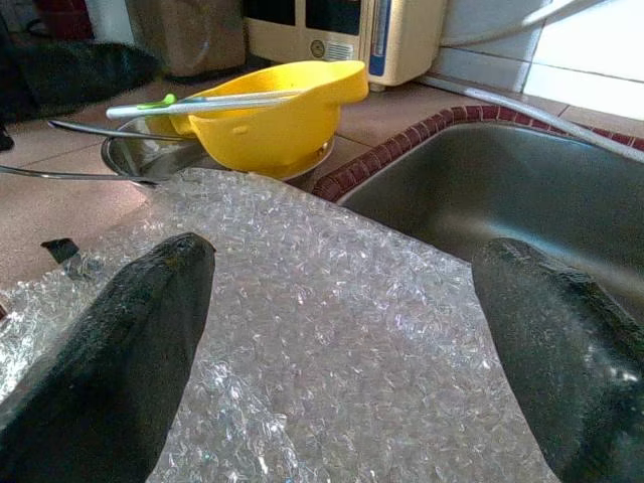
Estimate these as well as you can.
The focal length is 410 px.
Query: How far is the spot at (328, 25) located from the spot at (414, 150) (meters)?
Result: 0.176 meters
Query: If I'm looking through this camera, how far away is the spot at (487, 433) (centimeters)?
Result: 12.0 centimeters
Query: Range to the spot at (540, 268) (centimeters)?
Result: 7.5 centimeters
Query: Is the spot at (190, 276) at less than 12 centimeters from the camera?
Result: Yep
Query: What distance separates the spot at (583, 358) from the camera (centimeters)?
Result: 6.0 centimeters
